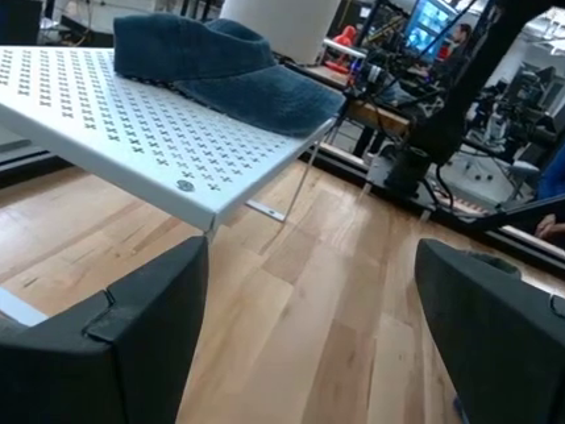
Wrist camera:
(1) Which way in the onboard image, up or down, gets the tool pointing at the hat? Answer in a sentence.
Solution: To be aimed dead at the hat, I should move in my camera view up.
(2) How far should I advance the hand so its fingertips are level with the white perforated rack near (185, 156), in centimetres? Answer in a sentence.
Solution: Only counting the approach direction, the white perforated rack is forward of the fingertip plane by 15.0 centimetres.
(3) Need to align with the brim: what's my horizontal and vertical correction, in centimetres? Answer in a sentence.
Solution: Relative to where the gripper currently aims, the brim lies 1.2 centimetres left and 0.4 centimetres up.
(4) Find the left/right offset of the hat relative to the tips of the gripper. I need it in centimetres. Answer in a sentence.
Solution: The sideways correction needed to align the end effector with the hat is 6.5 centimetres left.
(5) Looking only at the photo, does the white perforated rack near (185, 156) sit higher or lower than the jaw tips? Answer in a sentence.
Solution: In the photo, the white perforated rack near (185, 156) appears higher than the jaw tips.
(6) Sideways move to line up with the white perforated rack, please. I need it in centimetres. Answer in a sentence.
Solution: The off-center distance of the white perforated rack from the gripper centerline is 6.4 centimetres left.
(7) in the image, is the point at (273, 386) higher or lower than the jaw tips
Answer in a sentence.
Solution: The point at (273, 386) is lower in the image.
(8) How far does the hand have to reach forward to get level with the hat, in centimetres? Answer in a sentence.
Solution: The forward distance from the fingertips along the gripper's pointing direction to the hat is 28.4 centimetres.
